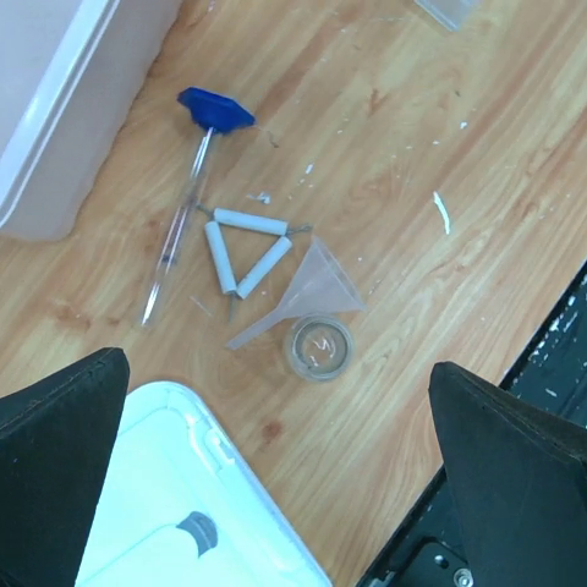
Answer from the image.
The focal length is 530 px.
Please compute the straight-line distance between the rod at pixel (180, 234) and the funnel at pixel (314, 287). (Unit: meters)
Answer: Around 0.108 meters.
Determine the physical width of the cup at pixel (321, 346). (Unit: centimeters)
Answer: roughly 4.6 centimeters
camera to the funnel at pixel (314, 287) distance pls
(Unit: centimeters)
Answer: The camera is 38.4 centimeters from the funnel at pixel (314, 287).
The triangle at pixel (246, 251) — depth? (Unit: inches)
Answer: About 15.6 inches.
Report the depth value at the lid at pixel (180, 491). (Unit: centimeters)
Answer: The camera is 37.6 centimeters from the lid at pixel (180, 491).
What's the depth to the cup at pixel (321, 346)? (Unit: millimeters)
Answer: Close to 388 millimeters.
